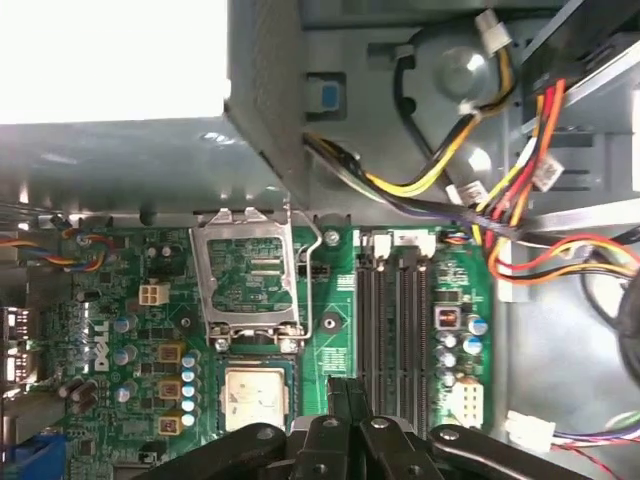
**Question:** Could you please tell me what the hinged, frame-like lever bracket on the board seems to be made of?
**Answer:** Silvery metal

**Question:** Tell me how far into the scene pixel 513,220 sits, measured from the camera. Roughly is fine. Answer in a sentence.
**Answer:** Measured from the camera, pixel 513,220 is 16 centimetres away.

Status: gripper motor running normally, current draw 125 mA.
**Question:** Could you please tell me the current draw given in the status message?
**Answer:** The reported current draw is 125 mA.

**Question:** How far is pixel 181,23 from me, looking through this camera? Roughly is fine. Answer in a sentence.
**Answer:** In this image, the depth of pixel 181,23 is roughly 6 centimetres.

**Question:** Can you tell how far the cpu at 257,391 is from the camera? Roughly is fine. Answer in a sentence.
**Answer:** The depth of the cpu at 257,391 is 20 centimetres.

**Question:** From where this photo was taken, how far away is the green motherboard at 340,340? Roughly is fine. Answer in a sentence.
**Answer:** Measured from the camera, the green motherboard at 340,340 is 20 centimetres away.

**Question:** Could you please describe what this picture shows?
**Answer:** A robot gripper is positioned over the inside of an open computer case, with a green Dell motherboard, an open CPU bracket, memory slots and bundles of coloured cables.

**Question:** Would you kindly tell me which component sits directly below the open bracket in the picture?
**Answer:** The silver-topped CPU

